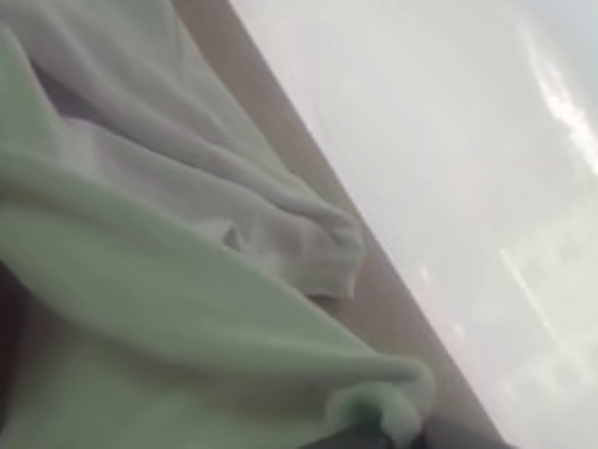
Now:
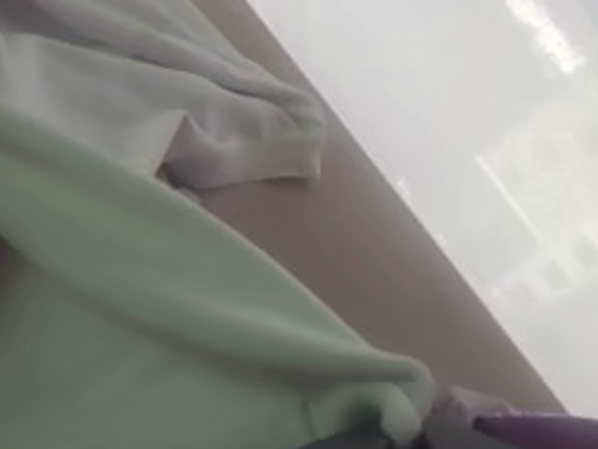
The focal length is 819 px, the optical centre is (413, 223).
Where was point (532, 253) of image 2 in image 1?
[548, 350]
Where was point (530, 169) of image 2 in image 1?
[553, 268]
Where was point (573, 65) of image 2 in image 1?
out of view
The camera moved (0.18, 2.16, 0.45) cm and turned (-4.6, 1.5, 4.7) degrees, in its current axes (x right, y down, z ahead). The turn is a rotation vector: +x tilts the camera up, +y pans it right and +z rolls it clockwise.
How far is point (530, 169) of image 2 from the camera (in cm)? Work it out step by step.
In image 1: (553, 268)
Lens distortion: small
Corrected for the turn = (553, 268) rotated by (4.6, -1.5, -4.7) degrees = (531, 192)
Parallax in y = 192 - 169 = 23 px
Pixels from centre = 192 - 223 = -31 px
Depth = (focal length * move down - pixels from centre * move ahead) / parallax = (819 * 2.16 - (-31) * 0.45) / 23 = (1769.04 - (-13.95)) / 23 = 1782.99 / 23 = 77.5 cm
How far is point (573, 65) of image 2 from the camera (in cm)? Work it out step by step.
In image 1: out of view, so can't triangulate
Depth: about 73.1 cm
